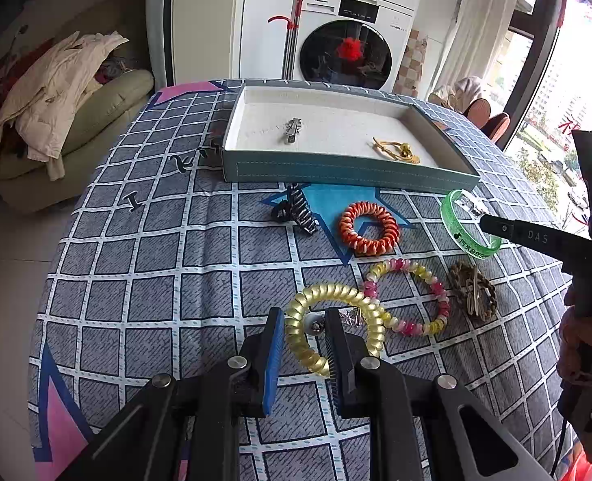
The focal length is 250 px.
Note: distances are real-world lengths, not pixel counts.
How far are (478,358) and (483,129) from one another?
112.2cm

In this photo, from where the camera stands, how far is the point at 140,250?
0.173m

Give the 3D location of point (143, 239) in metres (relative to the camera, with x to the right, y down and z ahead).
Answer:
(-0.125, -0.002, 0.179)

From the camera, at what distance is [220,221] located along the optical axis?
0.193m

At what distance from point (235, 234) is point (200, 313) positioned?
0.067 metres

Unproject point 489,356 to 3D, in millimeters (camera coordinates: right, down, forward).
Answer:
(155, 92, 140)

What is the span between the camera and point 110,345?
125 millimetres

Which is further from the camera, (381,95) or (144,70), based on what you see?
(144,70)

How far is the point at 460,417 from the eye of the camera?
0.142 feet

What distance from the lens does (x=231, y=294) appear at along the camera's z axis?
0.515 ft

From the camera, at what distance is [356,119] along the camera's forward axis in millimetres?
345

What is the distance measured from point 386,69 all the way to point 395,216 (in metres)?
1.321

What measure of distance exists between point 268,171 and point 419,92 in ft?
5.155

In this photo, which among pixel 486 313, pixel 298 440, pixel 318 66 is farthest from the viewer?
pixel 318 66

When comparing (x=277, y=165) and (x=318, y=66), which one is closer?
(x=277, y=165)

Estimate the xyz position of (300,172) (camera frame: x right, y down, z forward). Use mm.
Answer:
(4, -62, 223)

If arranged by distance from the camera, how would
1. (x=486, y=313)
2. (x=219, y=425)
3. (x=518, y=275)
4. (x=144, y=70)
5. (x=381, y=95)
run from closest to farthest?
(x=219, y=425), (x=486, y=313), (x=518, y=275), (x=381, y=95), (x=144, y=70)

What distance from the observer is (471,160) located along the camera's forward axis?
1.134ft

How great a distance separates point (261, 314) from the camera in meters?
0.152

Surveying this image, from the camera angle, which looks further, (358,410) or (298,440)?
(298,440)

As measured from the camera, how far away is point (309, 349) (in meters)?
0.116

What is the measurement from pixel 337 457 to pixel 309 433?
0.91 inches

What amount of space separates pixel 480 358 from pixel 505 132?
1.318m
